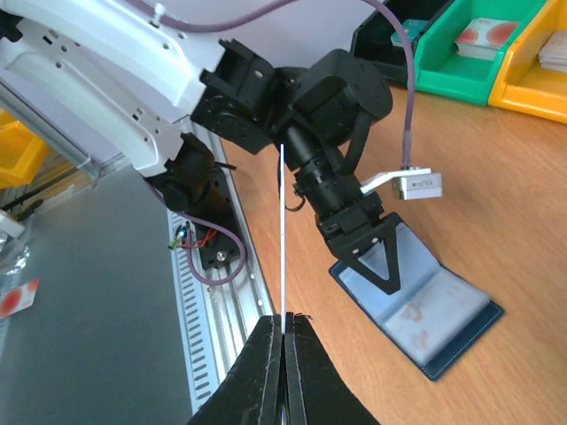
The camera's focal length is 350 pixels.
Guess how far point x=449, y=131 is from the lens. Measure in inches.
19.4in.

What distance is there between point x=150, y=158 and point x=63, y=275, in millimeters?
362mm.

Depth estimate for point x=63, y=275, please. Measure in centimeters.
62.5cm.

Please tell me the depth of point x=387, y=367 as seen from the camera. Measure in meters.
0.358m.

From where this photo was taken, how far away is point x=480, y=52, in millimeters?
533mm.

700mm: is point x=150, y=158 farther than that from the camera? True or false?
False.

